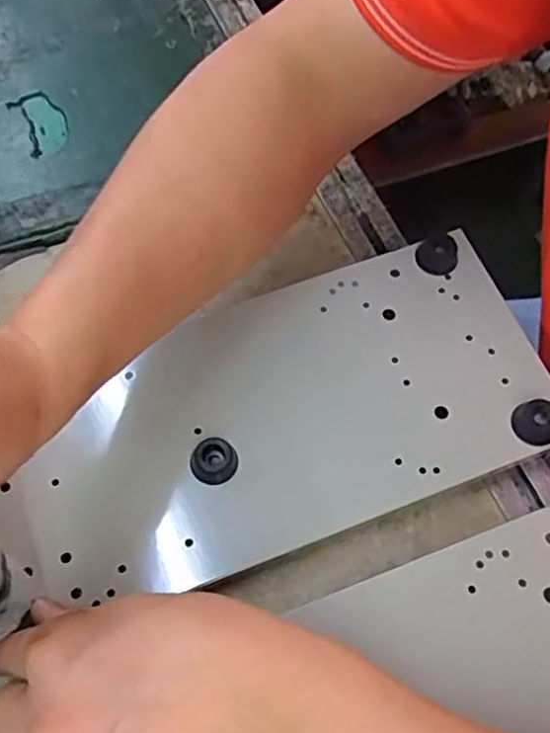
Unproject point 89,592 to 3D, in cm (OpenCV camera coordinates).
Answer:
(-9.3, 11.5, 32.9)

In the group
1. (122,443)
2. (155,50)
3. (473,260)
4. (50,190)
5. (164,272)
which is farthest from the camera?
(155,50)

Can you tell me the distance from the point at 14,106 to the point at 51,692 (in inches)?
17.77

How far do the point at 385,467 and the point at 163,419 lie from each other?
12.3cm

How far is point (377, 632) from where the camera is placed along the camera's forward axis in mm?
317

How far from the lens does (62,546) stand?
0.338 m

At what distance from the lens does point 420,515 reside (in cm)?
37.3

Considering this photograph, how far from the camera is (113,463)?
14.04 inches

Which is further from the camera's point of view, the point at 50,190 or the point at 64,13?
the point at 64,13

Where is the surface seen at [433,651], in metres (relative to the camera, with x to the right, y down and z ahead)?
(0.076, 0.139, 0.314)

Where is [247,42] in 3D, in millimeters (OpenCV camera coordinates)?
(-14, -160, 361)

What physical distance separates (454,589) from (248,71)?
0.898 feet

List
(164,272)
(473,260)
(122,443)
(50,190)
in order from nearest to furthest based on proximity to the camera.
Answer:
(164,272) < (122,443) < (473,260) < (50,190)

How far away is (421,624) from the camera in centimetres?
31.9

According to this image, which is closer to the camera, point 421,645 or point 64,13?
point 421,645

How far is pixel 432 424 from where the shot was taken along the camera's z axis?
0.376 m

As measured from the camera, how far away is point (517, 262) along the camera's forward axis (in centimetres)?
158.0

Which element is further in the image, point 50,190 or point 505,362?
point 50,190

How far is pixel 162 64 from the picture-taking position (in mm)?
568

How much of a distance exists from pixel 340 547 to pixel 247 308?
14.8 centimetres

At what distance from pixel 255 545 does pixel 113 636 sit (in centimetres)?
11.2

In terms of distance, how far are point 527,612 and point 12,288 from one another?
14.53 inches

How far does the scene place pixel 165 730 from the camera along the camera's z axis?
229mm
